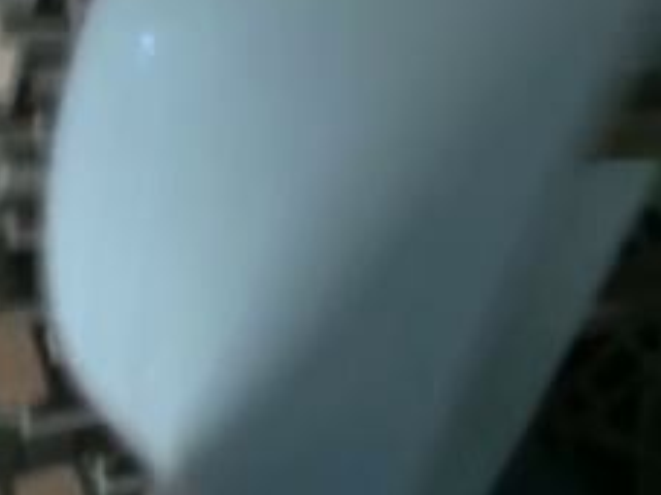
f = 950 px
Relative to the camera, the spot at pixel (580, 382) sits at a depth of 0.235 meters.
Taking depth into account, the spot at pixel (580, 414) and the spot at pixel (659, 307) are 0.035 meters apart.
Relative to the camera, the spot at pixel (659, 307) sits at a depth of 0.217 meters.
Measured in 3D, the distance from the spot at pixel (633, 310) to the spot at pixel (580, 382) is 0.024 meters.
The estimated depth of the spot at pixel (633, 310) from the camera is 0.222 meters.
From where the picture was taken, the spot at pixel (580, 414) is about 0.235 meters away.
